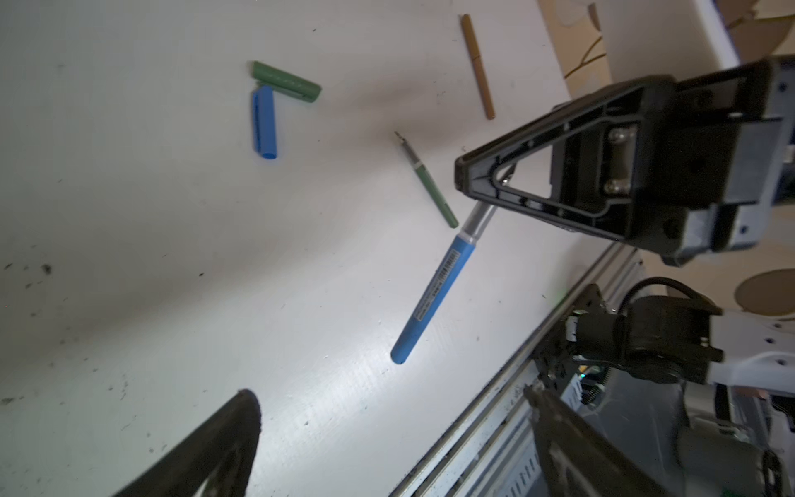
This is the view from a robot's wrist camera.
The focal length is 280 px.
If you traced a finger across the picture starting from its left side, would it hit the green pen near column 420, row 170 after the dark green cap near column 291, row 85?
Yes
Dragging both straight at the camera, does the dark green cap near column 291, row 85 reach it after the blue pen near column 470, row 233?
Yes
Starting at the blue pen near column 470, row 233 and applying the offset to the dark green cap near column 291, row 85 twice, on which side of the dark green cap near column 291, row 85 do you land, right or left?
Left
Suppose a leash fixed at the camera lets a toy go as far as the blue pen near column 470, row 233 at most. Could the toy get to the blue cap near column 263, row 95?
No
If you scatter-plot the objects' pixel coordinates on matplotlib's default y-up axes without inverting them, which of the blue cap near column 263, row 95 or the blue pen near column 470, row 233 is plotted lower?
The blue cap
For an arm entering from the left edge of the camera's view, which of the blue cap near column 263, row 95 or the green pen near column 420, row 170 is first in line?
The blue cap
